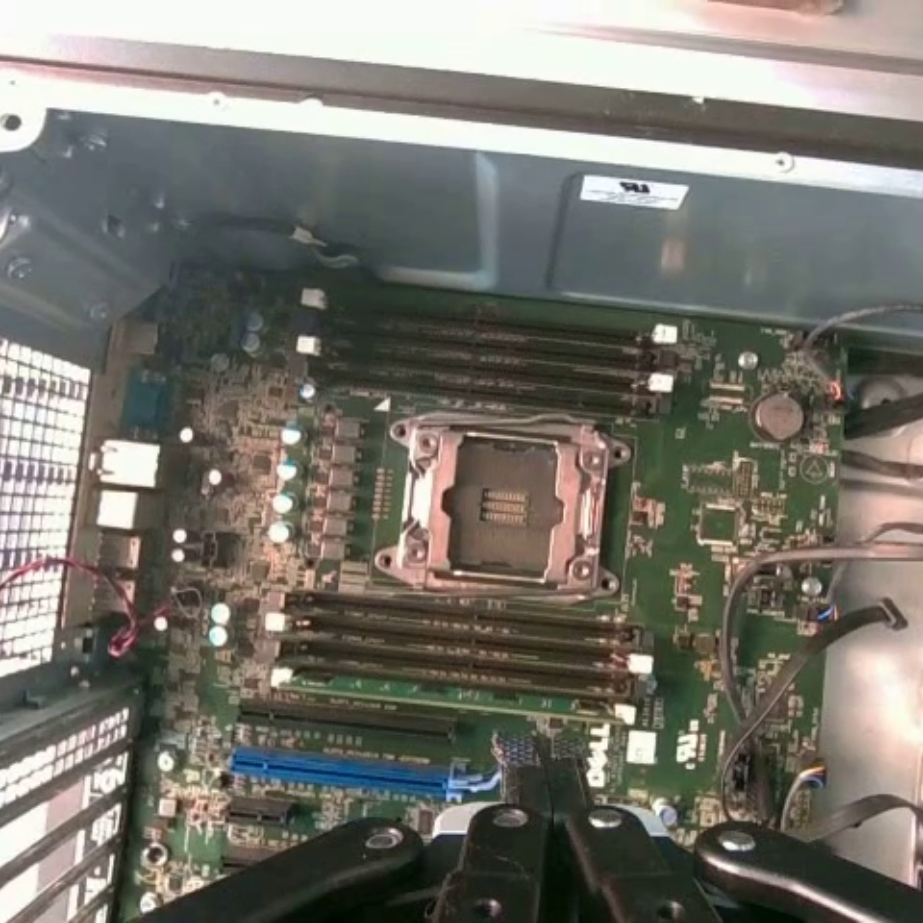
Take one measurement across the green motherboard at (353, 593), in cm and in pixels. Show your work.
Real span ≈ 24.8 cm
Opposite edges: (138, 593), (723, 595)
Apparent span = √((723 − 138)² + (595 − 593)²) = 585 px
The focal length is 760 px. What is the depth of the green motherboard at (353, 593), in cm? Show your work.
Distance from the camera = focal length × real span ÷ apparent span = 760 × 24.8 ÷ 585 = 32.2 cm
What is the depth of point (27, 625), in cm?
26.9
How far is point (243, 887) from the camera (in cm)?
8.2
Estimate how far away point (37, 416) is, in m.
0.261
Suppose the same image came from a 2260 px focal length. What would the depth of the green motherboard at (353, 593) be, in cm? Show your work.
Distance from the camera = focal length × real span ÷ apparent span = 2260 × 24.8 ÷ 585 = 95.8 cm
